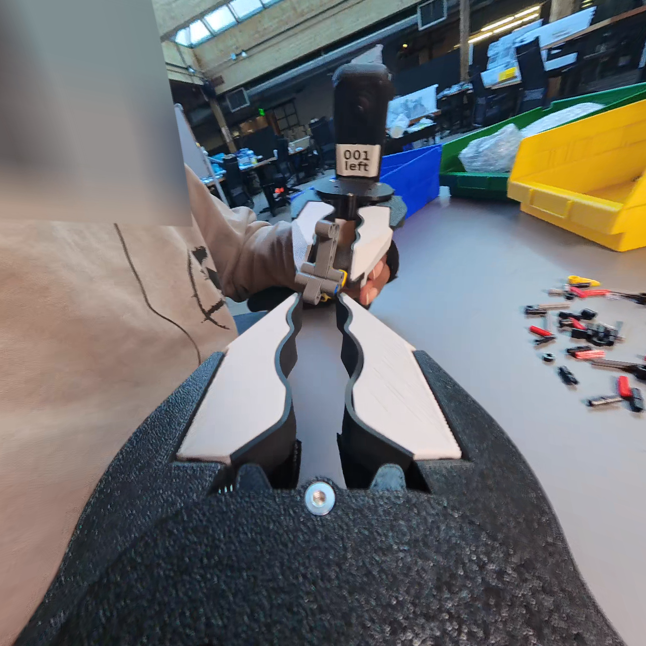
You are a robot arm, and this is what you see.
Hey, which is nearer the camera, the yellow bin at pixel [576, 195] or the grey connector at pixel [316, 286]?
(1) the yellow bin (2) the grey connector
(2) the grey connector
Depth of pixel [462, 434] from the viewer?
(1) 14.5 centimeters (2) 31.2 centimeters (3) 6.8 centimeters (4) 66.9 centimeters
(3) 6.8 centimeters
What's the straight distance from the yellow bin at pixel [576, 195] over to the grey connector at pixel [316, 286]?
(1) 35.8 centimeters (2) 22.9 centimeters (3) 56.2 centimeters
(1) 35.8 centimeters
